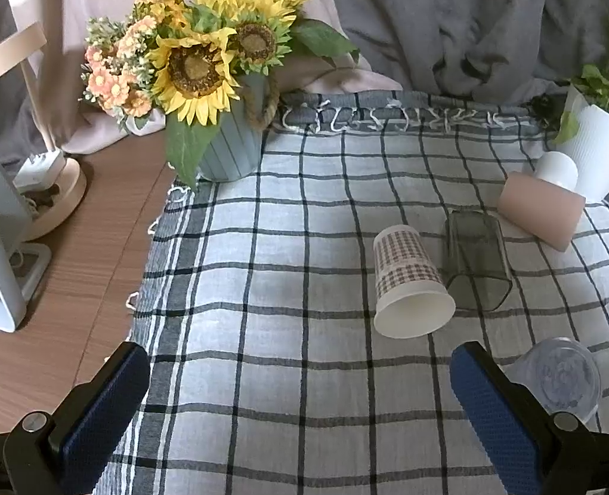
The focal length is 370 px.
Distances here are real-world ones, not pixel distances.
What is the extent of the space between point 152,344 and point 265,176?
272 mm

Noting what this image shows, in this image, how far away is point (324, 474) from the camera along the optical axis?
0.258m

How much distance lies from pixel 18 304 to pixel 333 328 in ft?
1.227

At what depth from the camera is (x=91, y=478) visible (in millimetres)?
64

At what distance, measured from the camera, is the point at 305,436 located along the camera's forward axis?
0.281m

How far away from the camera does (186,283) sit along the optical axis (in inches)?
15.28

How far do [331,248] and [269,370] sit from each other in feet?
0.512

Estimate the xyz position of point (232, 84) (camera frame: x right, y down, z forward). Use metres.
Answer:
(-0.063, -0.145, 0.300)

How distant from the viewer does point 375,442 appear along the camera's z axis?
0.898 feet

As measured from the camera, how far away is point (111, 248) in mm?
439

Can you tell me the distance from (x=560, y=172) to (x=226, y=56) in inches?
17.04

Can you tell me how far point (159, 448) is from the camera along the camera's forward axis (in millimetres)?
274

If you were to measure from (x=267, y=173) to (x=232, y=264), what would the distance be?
16.2 cm

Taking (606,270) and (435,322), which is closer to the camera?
(435,322)

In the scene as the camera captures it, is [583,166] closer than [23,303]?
No

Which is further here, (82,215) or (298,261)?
(82,215)

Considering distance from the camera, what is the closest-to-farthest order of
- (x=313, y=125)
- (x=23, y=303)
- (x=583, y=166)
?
(x=23, y=303) < (x=583, y=166) < (x=313, y=125)

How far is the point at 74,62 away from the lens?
1.690 ft

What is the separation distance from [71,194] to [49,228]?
62 millimetres

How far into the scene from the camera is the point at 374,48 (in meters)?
0.552

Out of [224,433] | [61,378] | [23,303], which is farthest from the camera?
[23,303]

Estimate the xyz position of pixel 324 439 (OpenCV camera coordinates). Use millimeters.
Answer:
(17, 161, 278)

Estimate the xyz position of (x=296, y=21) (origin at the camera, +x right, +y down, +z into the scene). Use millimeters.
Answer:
(-10, -306, 430)
